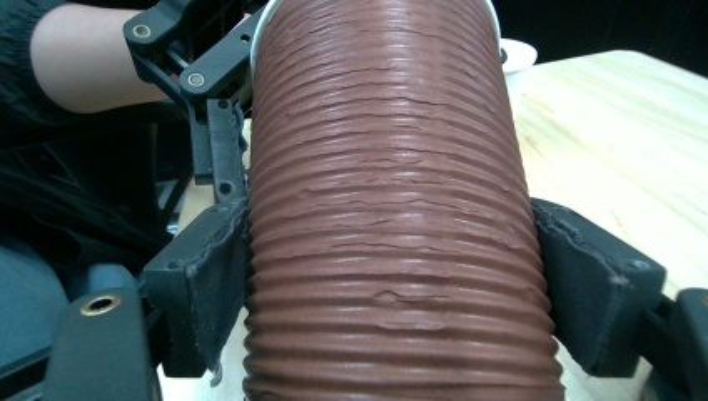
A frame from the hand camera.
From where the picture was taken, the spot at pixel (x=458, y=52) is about 0.080 meters away.
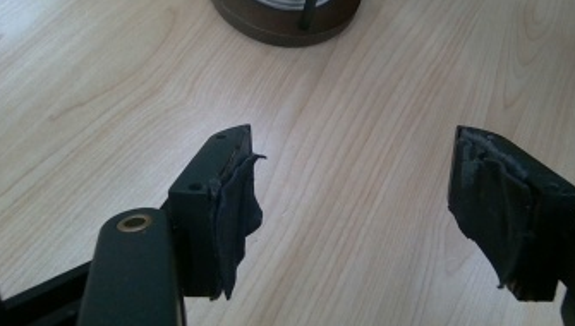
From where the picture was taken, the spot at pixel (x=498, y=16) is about 0.279 meters away.
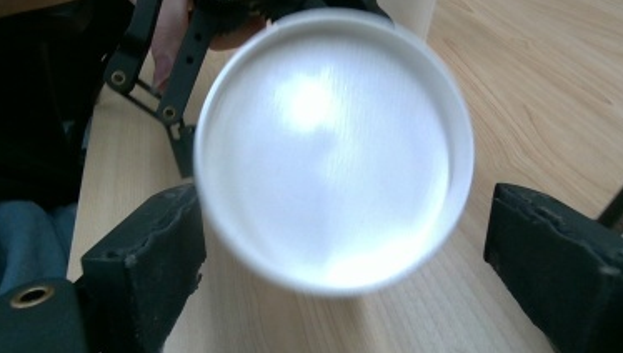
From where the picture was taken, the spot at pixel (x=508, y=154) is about 0.254 meters away.
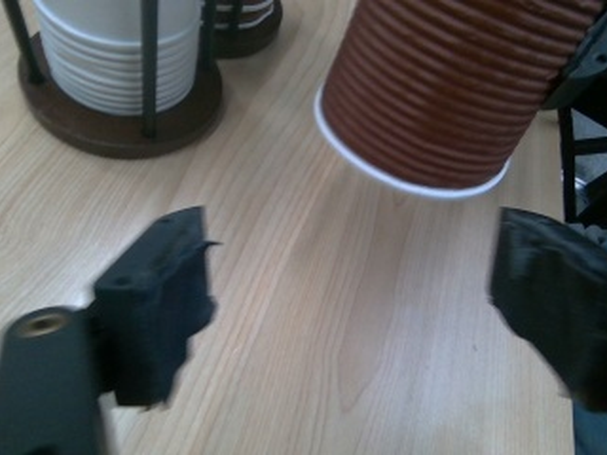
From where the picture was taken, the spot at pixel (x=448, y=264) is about 0.249 meters away.
